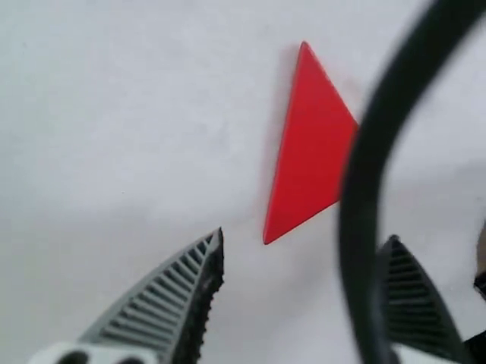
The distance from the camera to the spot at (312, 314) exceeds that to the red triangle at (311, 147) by 4.6 centimeters.
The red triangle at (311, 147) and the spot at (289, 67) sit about 3.6 centimeters from each other.
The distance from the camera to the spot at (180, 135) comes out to 15.6 centimeters.
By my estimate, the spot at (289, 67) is 14.4 centimeters from the camera.
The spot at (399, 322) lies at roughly 8.5 centimeters from the camera.
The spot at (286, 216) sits 16.9 centimeters from the camera.
